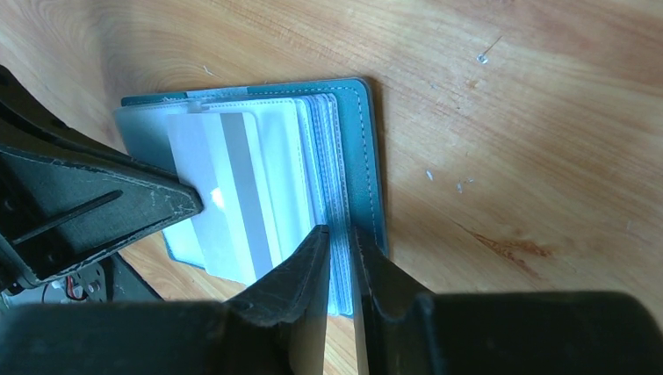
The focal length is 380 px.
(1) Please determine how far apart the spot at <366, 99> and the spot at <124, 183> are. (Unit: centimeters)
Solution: 12.1 cm
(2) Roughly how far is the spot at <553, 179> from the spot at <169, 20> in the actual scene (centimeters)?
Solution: 18.0 cm
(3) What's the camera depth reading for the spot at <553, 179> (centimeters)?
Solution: 10.5 cm
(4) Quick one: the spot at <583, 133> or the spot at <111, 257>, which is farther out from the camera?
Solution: The spot at <111, 257>
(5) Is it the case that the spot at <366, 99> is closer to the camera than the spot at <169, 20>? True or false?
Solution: True
